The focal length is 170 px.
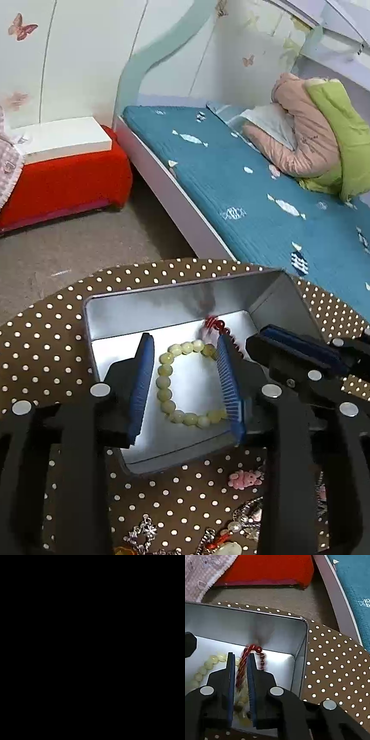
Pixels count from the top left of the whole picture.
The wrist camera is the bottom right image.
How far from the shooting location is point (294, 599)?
120.4cm

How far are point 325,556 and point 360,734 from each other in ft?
3.239

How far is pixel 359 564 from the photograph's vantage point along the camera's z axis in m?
0.783

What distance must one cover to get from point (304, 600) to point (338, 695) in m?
1.103

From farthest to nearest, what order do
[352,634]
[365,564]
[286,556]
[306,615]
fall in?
[306,615] → [286,556] → [365,564] → [352,634]

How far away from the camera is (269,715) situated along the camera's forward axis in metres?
0.074

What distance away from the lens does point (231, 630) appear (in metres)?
0.169

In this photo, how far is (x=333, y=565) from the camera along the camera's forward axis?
0.788 meters

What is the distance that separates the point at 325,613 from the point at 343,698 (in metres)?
1.056

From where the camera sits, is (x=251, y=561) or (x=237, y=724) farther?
(x=251, y=561)

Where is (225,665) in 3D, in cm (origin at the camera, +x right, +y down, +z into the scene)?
(-5.6, 2.1, 18.0)

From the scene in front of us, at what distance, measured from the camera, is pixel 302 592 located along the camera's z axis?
4.082 feet

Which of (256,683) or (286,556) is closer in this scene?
(256,683)

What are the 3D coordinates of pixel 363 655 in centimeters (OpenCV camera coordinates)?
(11.3, 1.4, 20.6)

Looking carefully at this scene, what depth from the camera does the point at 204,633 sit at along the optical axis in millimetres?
183

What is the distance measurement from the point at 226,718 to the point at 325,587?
1375mm

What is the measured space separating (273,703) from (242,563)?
42.44 inches

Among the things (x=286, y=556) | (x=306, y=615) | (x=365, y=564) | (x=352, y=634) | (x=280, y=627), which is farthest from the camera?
(x=306, y=615)

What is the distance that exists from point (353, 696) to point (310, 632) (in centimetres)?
9.9

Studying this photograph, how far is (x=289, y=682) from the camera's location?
0.183m

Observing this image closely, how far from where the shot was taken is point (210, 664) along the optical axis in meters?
0.179

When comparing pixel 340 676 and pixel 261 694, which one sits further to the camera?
pixel 340 676

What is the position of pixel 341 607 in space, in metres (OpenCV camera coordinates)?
(0.300, -0.171, 0.739)
